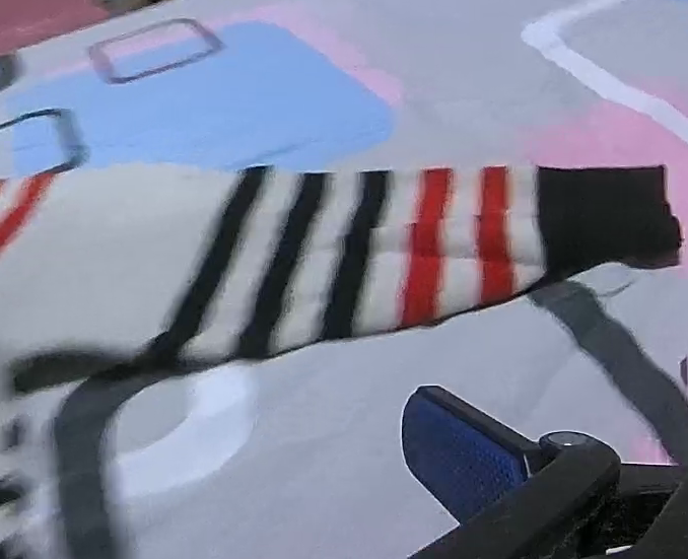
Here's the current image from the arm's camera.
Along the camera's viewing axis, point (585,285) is 337 millimeters out.
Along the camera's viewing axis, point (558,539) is 80 millimeters out.
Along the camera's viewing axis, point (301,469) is 281 millimeters out.
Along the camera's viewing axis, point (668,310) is 321 millimeters out.
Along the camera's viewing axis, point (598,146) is 435 millimeters out.
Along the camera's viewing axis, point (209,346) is 331 millimeters out.
